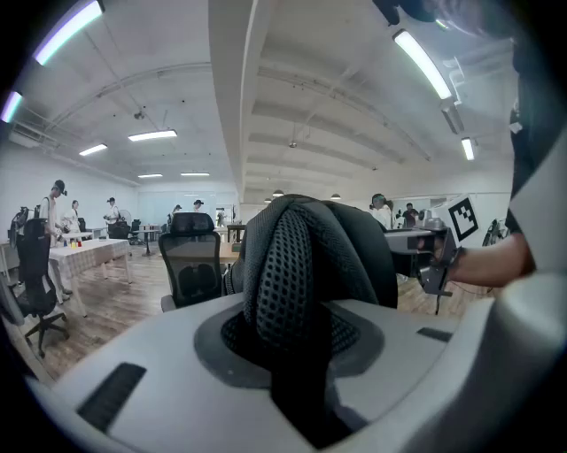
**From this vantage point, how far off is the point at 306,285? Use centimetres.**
Maybe 8.4 cm.

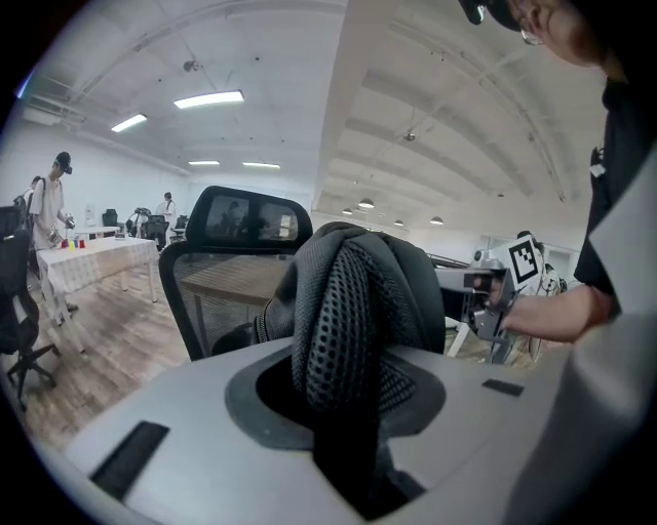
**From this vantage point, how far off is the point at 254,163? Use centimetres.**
Maybe 407.1 cm.

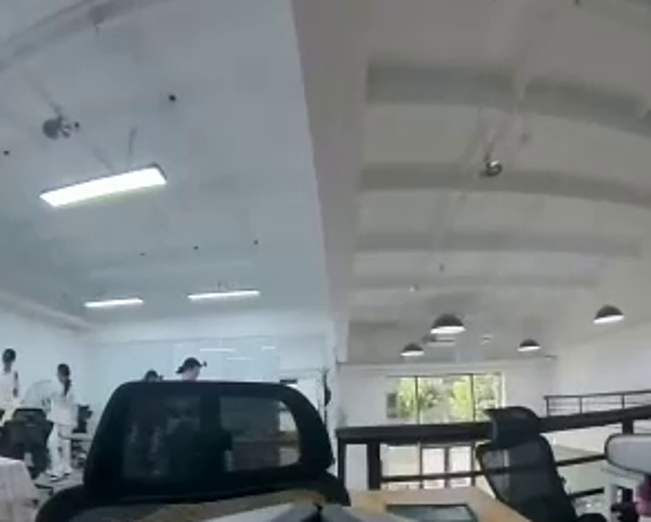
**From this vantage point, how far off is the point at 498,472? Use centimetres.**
Maybe 106.9 cm.

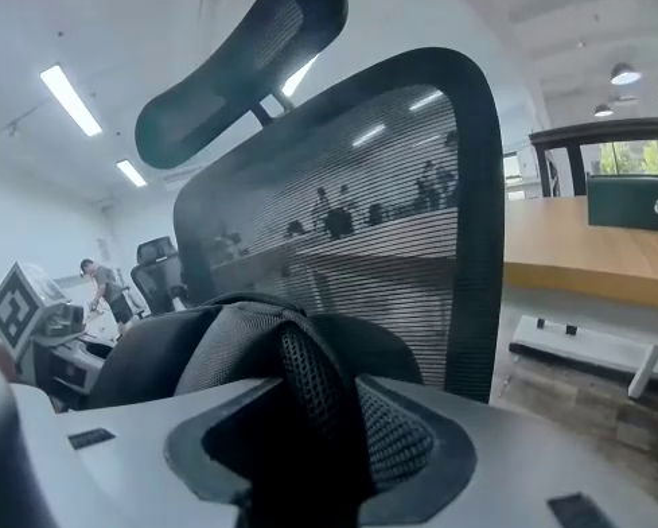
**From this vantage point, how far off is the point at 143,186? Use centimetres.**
Maybe 376.2 cm.

